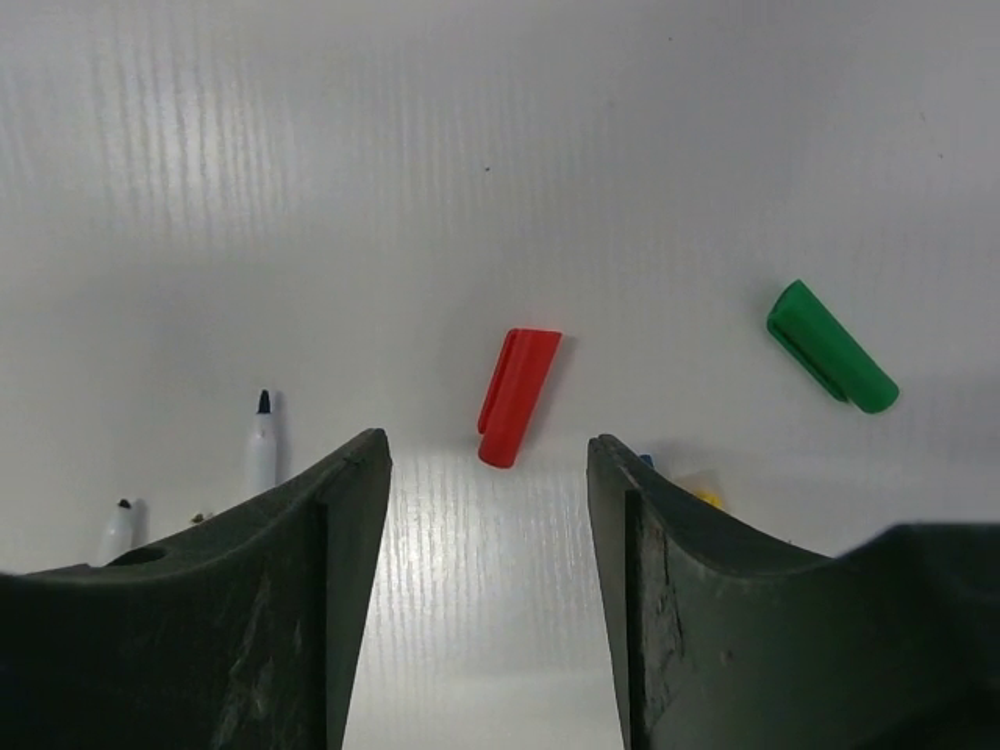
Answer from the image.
Working leftmost-first in the camera view, which should be grasped before the other, the red pen cap seen at (528, 350) or the green cap seen at (803, 327)? the red pen cap
Once the photo is flipped left to right, which side of the frame holds the green cap seen at (803, 327), left or right? left
